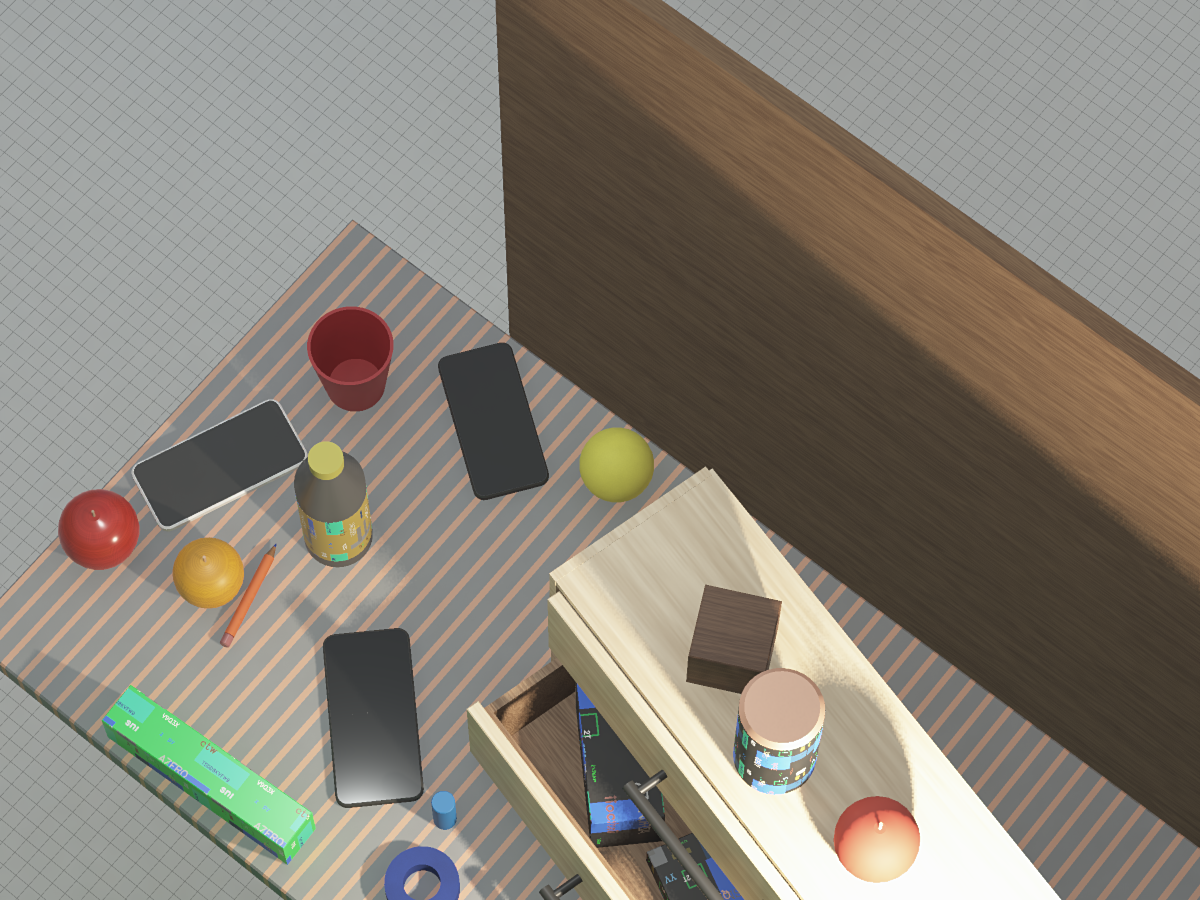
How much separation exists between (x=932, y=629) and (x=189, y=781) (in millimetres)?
1027

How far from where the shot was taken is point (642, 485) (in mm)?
3239

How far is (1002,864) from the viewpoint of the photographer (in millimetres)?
2876

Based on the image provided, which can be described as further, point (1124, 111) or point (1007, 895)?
point (1124, 111)

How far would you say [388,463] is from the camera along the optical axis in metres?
3.291

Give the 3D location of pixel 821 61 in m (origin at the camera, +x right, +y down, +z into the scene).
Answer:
(0.256, -0.448, 4.231)

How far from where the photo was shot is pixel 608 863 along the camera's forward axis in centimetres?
313.6

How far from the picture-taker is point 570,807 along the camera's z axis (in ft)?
10.351

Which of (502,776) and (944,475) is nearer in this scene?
(502,776)

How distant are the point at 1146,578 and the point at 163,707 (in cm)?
91.1

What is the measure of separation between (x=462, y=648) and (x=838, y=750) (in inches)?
17.51

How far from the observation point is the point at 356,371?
10.898 feet

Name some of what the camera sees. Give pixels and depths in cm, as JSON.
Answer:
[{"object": "box", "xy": [209, 774], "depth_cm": 312.7}, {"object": "phone", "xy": [372, 718], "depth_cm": 318.9}]

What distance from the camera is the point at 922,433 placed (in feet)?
11.417

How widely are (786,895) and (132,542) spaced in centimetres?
70.6

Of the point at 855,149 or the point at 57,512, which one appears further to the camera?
the point at 57,512

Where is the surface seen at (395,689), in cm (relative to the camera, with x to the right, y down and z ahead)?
(-17.8, 20.9, 320.0)

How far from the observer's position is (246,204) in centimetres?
415.6
